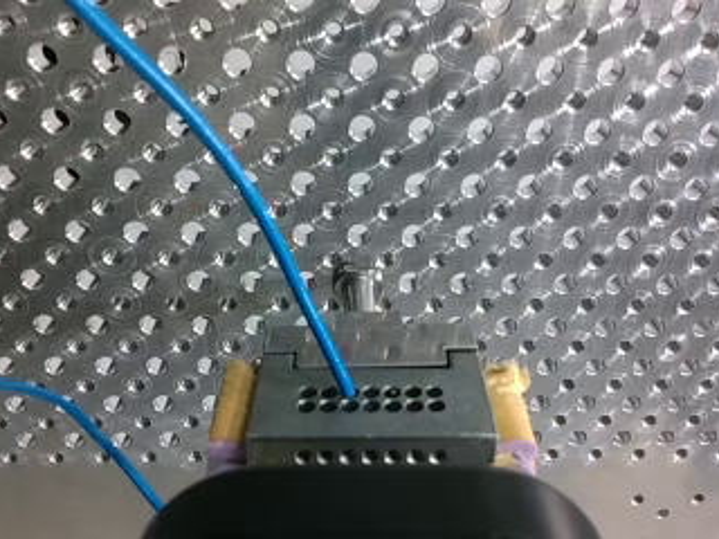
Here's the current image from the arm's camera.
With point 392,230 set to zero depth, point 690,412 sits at 4.7 centimeters.
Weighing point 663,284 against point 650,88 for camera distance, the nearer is point 650,88.
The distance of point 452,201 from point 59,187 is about 13.6 centimeters.
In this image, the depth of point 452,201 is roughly 24.1 centimeters.
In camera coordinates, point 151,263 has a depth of 25.0 centimeters.
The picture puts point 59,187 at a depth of 23.5 centimeters.
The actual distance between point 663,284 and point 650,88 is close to 7.8 centimeters.
